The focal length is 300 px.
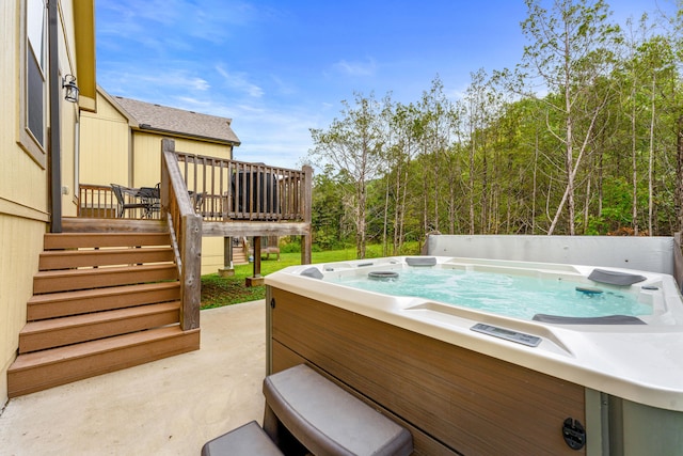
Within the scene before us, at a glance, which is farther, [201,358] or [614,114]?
[614,114]

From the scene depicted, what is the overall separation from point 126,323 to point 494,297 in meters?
3.21

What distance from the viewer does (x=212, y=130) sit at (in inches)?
341

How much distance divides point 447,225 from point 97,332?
30.4 feet

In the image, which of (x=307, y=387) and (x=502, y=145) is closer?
(x=307, y=387)

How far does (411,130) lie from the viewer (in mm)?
8453

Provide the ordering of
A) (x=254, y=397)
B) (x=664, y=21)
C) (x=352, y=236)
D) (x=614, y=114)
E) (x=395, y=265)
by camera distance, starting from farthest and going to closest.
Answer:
(x=352, y=236)
(x=614, y=114)
(x=664, y=21)
(x=395, y=265)
(x=254, y=397)

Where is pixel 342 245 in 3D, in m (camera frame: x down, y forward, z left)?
(0.90, 15.84, -0.03)

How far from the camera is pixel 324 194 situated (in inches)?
500

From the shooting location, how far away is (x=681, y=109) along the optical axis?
5109 millimetres

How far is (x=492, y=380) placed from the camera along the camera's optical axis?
90cm

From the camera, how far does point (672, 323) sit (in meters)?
1.19

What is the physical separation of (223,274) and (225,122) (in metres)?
5.22

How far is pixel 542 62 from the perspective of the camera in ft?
19.9

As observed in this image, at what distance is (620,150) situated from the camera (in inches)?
287

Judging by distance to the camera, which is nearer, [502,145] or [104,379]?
[104,379]

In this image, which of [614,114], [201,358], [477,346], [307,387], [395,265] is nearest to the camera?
[477,346]

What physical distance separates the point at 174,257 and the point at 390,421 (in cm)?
309

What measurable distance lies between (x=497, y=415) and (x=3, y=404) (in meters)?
2.86

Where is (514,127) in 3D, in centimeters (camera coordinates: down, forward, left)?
(-256, 770, -443)

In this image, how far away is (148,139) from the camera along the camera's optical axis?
24.7ft

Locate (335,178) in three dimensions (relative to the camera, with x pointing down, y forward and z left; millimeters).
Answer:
(-1507, 9250, 180)

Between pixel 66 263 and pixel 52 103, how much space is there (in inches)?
68.6
